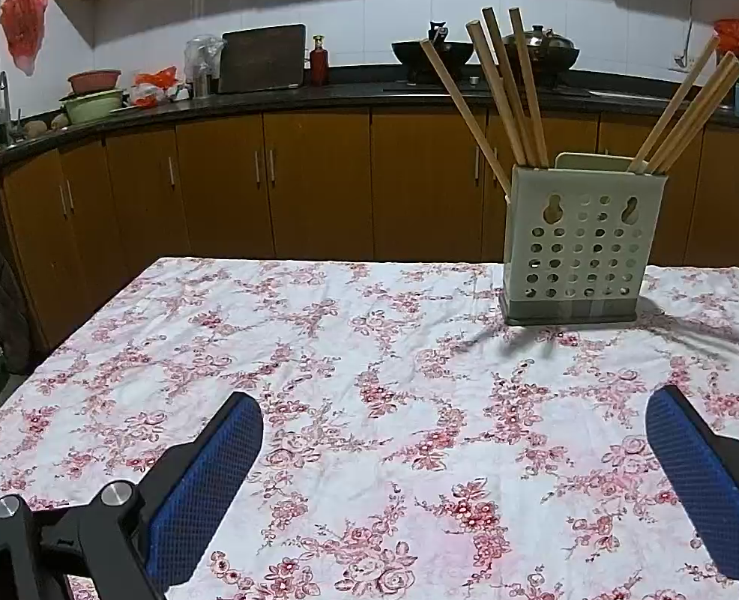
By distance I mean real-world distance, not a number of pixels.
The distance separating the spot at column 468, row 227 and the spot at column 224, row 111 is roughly 0.94 m.
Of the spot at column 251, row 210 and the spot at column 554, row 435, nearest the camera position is the spot at column 554, row 435.
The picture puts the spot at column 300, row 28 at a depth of 1.76 m.
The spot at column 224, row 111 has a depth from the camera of 1.46 m.
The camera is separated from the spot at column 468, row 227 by 1.52 m.
